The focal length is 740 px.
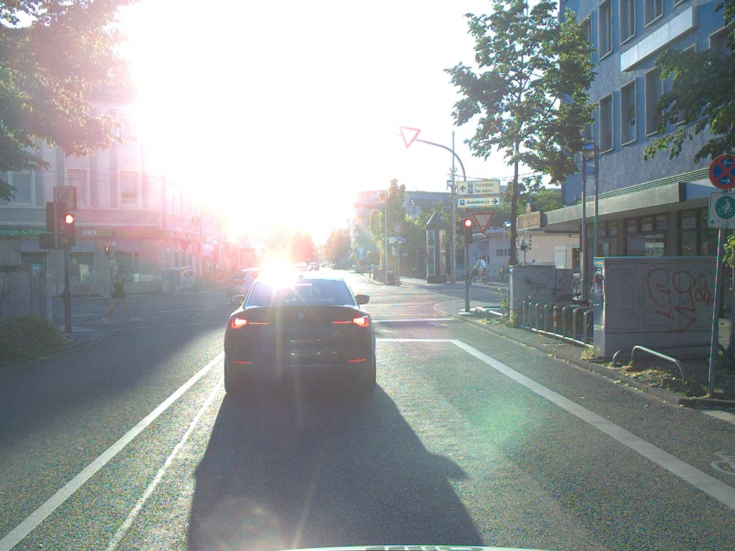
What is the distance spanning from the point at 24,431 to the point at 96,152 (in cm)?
834

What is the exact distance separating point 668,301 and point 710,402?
403cm

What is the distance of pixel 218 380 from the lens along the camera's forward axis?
33.6 ft

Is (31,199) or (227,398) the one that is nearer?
(227,398)

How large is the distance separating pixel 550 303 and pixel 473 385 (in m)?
6.86

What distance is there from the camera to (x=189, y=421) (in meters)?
7.39

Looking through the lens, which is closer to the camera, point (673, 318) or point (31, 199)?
point (673, 318)

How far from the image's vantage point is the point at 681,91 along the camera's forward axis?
1009 centimetres

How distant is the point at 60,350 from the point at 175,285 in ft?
113

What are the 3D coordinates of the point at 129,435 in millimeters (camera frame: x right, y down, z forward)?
(-2215, 1415, 6972)

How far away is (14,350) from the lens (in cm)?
1336

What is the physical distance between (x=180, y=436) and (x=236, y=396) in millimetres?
2030

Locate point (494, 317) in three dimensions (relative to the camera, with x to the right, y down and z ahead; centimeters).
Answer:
(383, 120, 2220)

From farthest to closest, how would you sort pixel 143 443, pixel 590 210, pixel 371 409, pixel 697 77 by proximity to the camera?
1. pixel 590 210
2. pixel 697 77
3. pixel 371 409
4. pixel 143 443

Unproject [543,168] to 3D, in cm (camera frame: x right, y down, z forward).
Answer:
(466, -269, 1949)

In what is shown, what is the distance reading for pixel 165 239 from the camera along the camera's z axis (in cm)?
4708

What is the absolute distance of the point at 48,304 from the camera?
55.3ft

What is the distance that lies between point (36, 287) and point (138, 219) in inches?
1180

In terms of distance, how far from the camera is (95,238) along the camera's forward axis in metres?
44.2

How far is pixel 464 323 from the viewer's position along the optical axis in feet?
67.2

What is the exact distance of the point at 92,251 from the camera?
143 feet

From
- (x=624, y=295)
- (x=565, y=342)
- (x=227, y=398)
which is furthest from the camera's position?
(x=565, y=342)

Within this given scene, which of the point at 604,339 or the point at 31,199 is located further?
the point at 31,199
